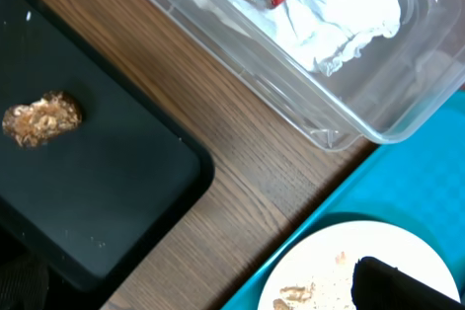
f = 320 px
Give me the longest visible dimension of the brown food scrap at (40,120).

2.6 inches

For the brown food scrap at (40,120), is its width over 0.8 inches?

Yes

How far does the black tray at (92,194) sit from the brown food scrap at (40,120)?

3.1 inches

